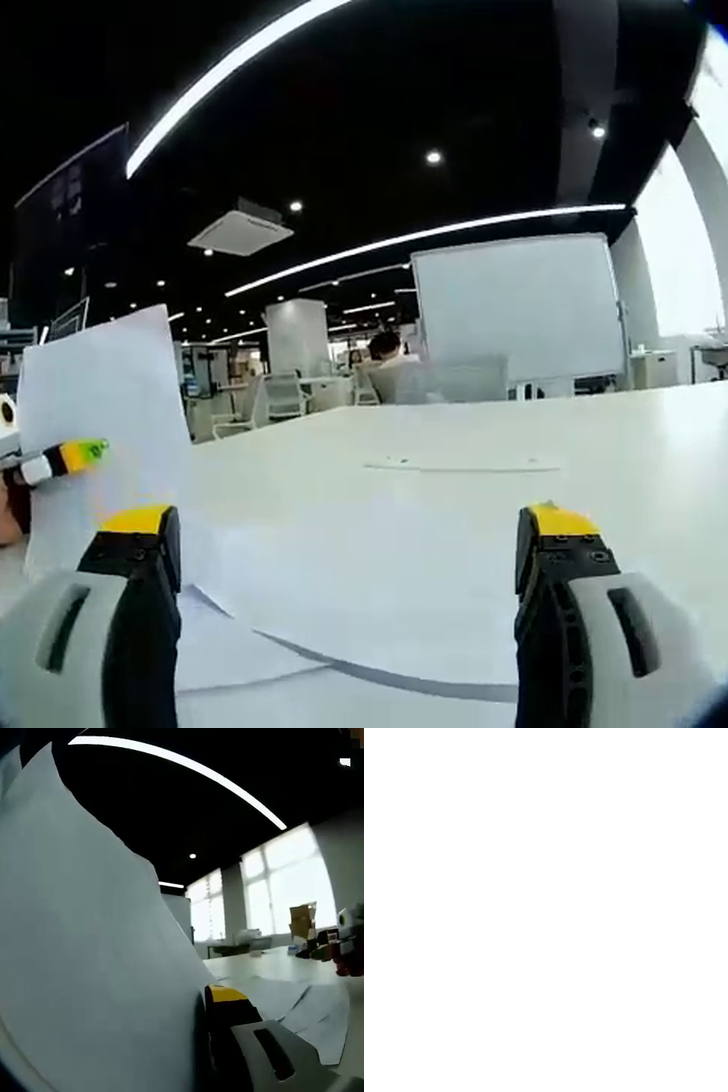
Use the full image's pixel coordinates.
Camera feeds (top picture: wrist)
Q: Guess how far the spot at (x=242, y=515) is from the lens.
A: 33.1 cm
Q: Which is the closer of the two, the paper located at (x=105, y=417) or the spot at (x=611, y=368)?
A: the paper located at (x=105, y=417)
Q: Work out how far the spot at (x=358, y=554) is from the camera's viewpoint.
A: 24.4 cm
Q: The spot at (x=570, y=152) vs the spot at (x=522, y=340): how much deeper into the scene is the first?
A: 111.5 cm
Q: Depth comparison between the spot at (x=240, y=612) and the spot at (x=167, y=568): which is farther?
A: the spot at (x=240, y=612)
